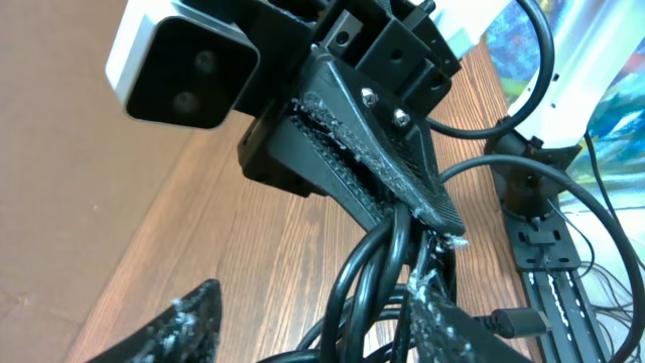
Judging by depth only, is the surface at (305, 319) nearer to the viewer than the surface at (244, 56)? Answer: no
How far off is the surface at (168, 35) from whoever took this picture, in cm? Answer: 10.1
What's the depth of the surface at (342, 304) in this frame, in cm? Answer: 9.4
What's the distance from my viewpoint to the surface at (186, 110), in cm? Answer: 12.2
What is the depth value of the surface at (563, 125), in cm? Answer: 32.7
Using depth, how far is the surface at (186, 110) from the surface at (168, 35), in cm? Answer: 2.8
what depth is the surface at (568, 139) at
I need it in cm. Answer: 33.2
